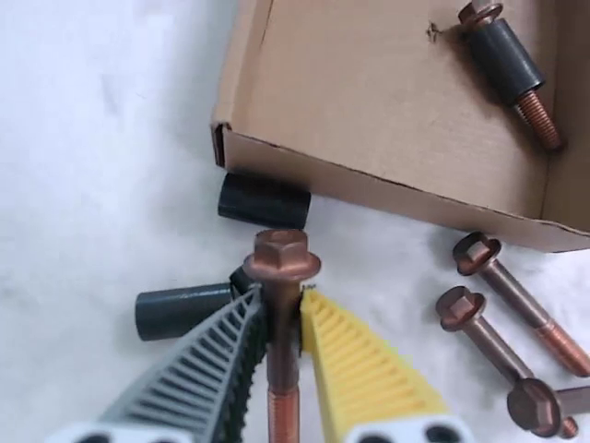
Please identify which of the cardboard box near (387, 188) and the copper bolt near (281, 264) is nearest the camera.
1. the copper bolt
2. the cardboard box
1
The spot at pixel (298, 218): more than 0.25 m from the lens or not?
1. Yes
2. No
2
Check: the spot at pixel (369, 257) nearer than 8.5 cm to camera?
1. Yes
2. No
2
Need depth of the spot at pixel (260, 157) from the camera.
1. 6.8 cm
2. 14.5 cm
2
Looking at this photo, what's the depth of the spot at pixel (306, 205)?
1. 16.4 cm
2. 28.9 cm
1
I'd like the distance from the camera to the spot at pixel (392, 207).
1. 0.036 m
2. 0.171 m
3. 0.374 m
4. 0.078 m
2
